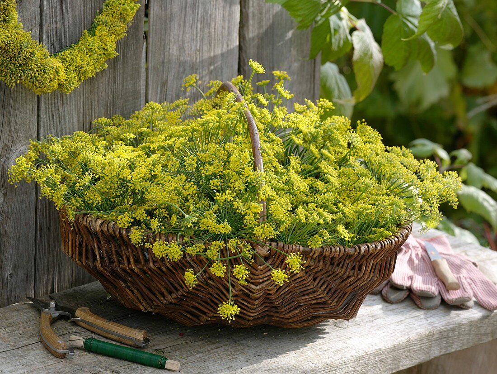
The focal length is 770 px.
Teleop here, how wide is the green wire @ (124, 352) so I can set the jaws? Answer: Around 19 millimetres.
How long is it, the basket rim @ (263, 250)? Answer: Around 520 millimetres.
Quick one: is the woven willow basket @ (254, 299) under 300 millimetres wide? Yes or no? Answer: No.
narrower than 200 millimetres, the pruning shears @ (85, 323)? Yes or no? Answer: Yes.
